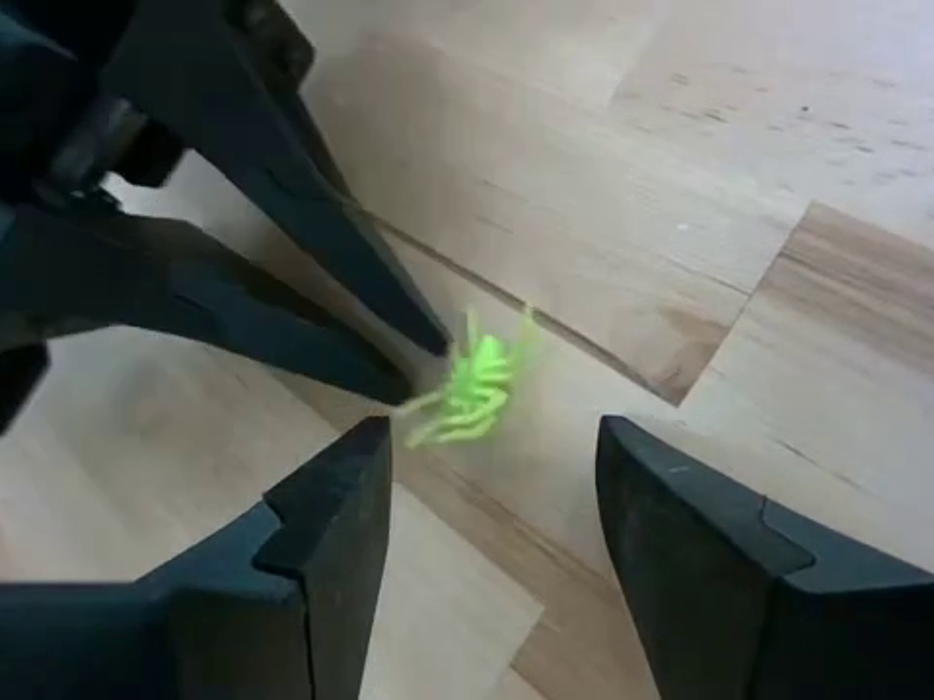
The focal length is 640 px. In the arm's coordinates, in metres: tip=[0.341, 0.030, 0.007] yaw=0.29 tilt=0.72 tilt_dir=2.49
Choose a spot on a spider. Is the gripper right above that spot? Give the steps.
Spider: pixel (481, 380)
Going straight down, the gripper lands at: (541, 459)
Offset right in the picture ~ -0.012 m
Offset up in the picture ~ 0.016 m
Picture right, in the arm's axes = (cos(yaw), sin(yaw)) = (cos(0.29), sin(0.29)) = (0.958, 0.286)
Picture up, in the arm's axes = (-sin(yaw), cos(yaw)) = (-0.286, 0.958)
Move = offset right * picture right + offset up * picture up = -0.012 * (0.958, 0.286) + 0.016 * (-0.286, 0.958) = (-0.016, 0.012) m
New position = tip + move = (0.341, 0.030) + (-0.016, 0.012) = (0.325, 0.042) m
Distance to move = sqrt((-0.016)**2 + 0.012**2) = 0.02000 m
Lined up (within 0.02 m)? 0.02000 >= 0.02, so no
